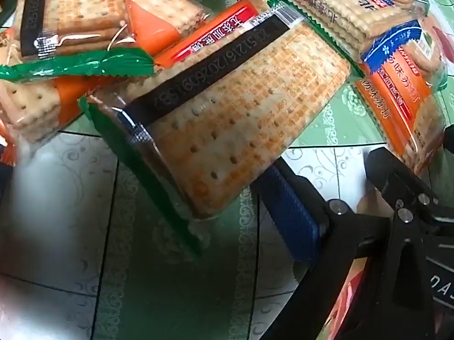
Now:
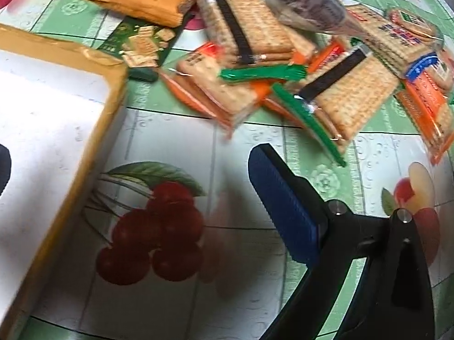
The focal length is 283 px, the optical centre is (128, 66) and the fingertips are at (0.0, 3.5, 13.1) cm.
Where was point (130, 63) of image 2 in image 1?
out of view
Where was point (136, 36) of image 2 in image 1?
out of view
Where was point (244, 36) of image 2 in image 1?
[43, 8]
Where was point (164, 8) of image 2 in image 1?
out of view
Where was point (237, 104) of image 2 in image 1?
[23, 111]
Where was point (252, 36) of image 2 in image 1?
[56, 8]
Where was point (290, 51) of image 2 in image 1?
[117, 25]
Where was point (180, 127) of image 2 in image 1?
out of view
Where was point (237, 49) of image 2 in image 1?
[20, 31]
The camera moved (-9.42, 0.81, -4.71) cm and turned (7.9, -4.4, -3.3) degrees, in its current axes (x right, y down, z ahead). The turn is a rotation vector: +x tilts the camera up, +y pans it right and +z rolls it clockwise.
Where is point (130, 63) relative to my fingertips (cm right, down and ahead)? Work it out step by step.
Same point in image 1: out of view, so can't triangulate
Depth ≈ 19.0 cm
Right of the camera = (x - centre x) * depth / focal length = (130 - 128) * 19.0 / 283 = 0.1 cm
Down from the camera = (y - centre y) * depth / focal length = (63 - 66) * 19.0 / 283 = -0.2 cm
Offset = (right, down, depth) - fingertips = (0.1, -0.2, 19.0) - (0.0, 3.5, 13.1) = (0.1, -3.7, 5.9) cm
Between the fingers? no
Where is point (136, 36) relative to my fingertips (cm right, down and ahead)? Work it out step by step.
Same point in image 1: out of view, so can't triangulate
Depth ≈ 20.6 cm
Right of the camera = (x - centre x) * depth / focal length = (136 - 128) * 20.6 / 283 = 0.6 cm
Down from the camera = (y - centre y) * depth / focal length = (36 - 66) * 20.6 / 283 = -2.2 cm
Offset = (right, down, depth) - fingertips = (0.6, -2.2, 20.6) - (0.0, 3.5, 13.1) = (0.6, -5.7, 7.5) cm
Between the fingers? no
